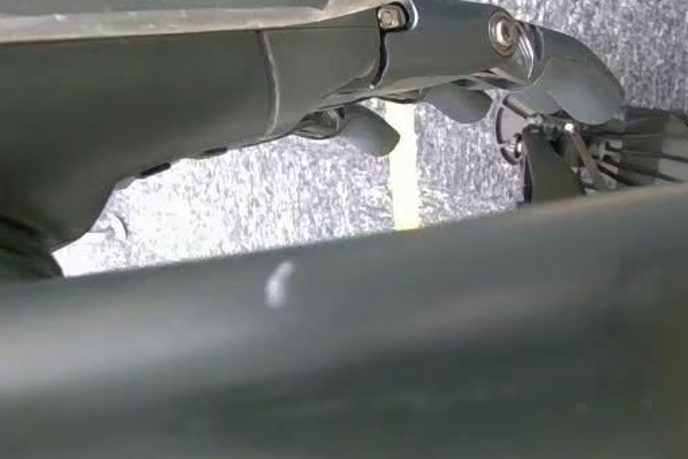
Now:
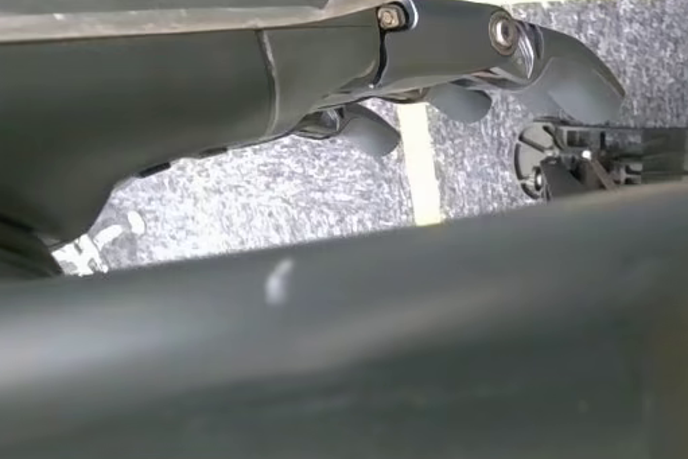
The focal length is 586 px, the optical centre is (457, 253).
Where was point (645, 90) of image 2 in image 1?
[634, 69]
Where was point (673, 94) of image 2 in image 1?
[661, 76]
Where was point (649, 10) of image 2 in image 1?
out of view
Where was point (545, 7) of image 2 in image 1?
out of view
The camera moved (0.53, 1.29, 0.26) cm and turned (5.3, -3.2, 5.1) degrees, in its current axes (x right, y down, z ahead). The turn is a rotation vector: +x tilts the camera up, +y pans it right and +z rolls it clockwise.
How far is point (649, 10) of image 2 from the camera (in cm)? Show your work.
In image 1: out of view, so can't triangulate
Depth by eye ≈ 45.0 cm
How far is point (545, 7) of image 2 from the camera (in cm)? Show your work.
In image 1: out of view, so can't triangulate
Depth by eye ≈ 48.9 cm
